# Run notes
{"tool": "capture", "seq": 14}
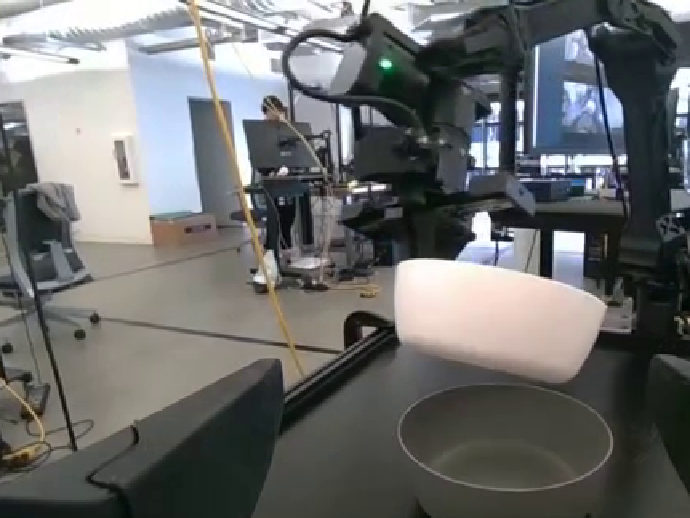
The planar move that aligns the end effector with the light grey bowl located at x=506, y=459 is 6.2 centimeters to the right and 23.0 centimeters down.
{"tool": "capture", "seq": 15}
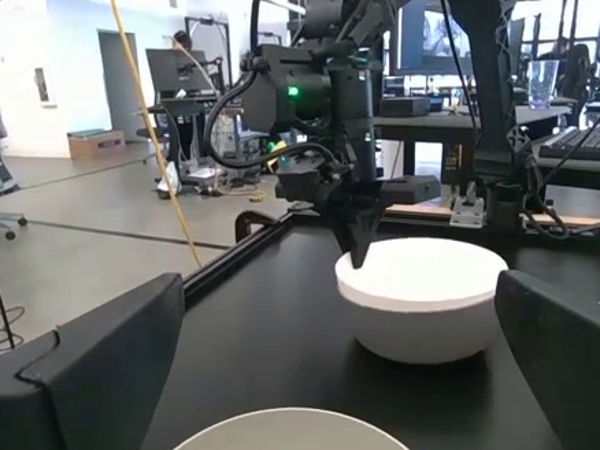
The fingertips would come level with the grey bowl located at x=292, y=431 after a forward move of 11.4 centimeters.
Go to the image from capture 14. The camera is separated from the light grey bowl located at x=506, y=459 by 44.4 centimeters.
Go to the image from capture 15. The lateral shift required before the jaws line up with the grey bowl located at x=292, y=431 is 1.6 centimeters to the left.
